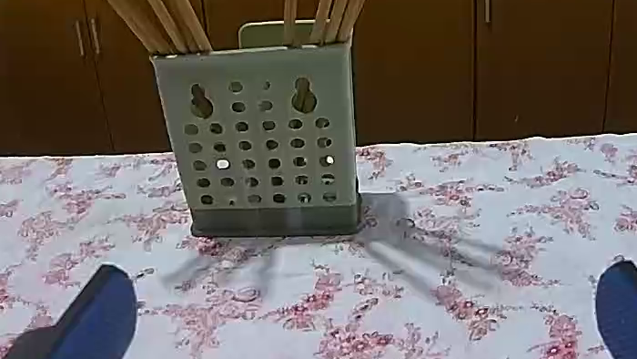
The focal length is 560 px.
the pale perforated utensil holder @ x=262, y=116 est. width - 0.130 m
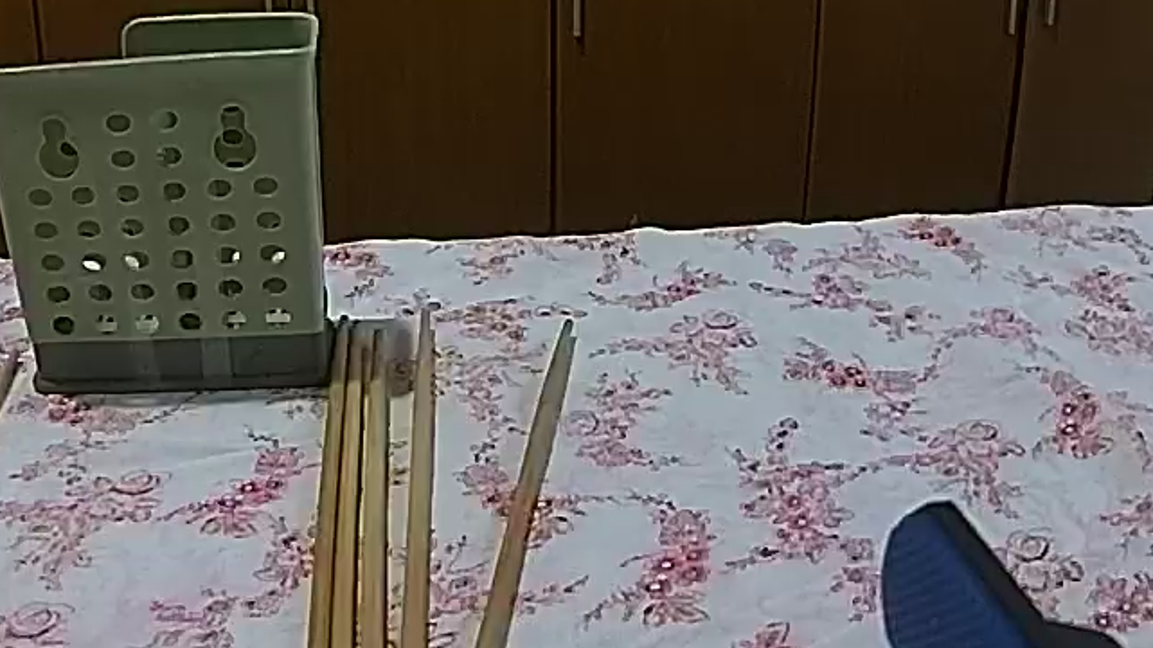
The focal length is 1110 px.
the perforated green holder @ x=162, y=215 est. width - 0.130 m
